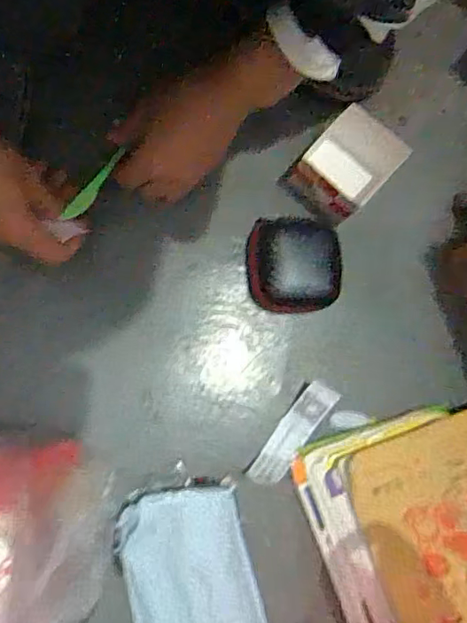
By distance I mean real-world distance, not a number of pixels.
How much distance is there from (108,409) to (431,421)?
0.253 meters

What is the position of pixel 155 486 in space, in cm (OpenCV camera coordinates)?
(-6.2, 13.5, 41.0)

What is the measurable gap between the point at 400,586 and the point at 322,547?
59mm

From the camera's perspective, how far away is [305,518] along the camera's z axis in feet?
1.397

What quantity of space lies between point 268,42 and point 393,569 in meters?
0.384

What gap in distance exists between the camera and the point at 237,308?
1.463 feet

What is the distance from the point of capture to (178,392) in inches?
17.08

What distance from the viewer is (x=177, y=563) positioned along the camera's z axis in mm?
391

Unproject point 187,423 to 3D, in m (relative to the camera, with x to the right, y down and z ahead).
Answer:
(-0.039, 0.090, 0.430)

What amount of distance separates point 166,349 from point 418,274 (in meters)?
0.238

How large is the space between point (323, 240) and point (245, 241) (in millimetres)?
65

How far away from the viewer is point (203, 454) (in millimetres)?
425

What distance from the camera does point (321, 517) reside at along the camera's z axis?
426 millimetres

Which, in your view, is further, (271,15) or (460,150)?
(460,150)

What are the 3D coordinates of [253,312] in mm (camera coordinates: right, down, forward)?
(16, 0, 446)

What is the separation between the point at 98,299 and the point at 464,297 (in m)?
0.297

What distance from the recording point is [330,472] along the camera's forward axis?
42.6cm

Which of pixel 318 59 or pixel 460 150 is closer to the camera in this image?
pixel 318 59

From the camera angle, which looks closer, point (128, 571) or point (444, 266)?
point (128, 571)

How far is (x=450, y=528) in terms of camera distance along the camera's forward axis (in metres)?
0.423

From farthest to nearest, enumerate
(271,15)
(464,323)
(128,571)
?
(464,323)
(128,571)
(271,15)

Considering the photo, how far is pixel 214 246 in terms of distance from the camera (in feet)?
1.476

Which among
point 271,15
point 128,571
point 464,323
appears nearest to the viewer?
point 271,15
